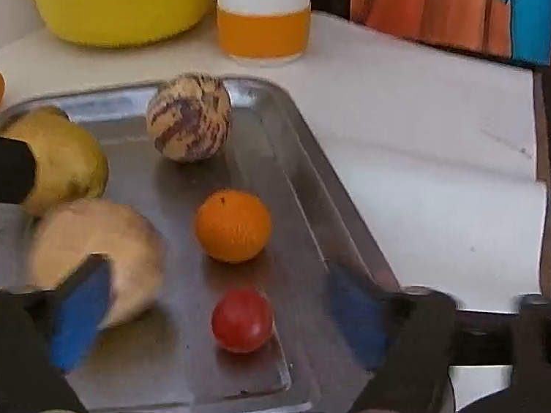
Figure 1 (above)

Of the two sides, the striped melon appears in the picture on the left.
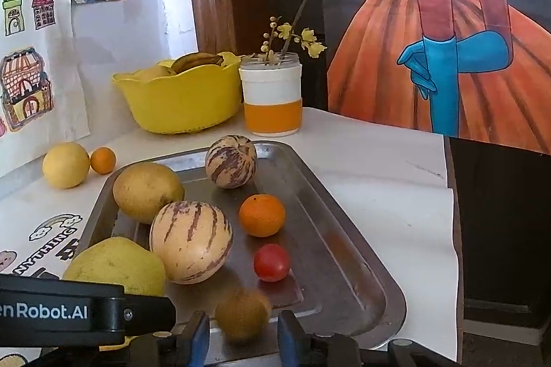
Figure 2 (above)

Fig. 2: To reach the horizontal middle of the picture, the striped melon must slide right.
